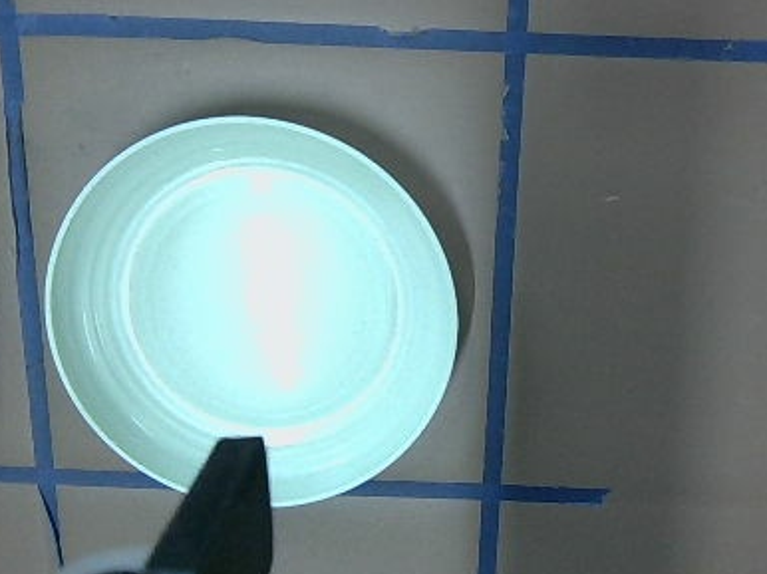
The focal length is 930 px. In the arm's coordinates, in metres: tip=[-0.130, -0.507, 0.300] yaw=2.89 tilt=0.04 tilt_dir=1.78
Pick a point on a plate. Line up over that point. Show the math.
Plate: pixel (249, 283)
Spot straight below the gripper: (505, 167)
Error right in the picture ≈ -0.127 m
Error up in the picture ≈ -0.054 m
Picture right, in the arm's axes = (cos(yaw), sin(yaw)) = (cos(2.89), sin(2.89)) = (-0.969, 0.249)
Picture up, in the arm's axes = (-sin(yaw), cos(yaw)) = (-0.249, -0.969)
Move = error right × picture right + error up × picture up = -0.127 × (-0.969, 0.249) + (-0.054) × (-0.249, -0.969) = (0.137, 0.021) m
Goal = tip + move = (-0.130, -0.507) + (0.137, 0.021) = (0.007, -0.486) m
Length of the move = √(0.137² + 0.021²) = 0.139 m
Lined up before the move (within 0.02 m)? 0.139 ≥ 0.02, so no
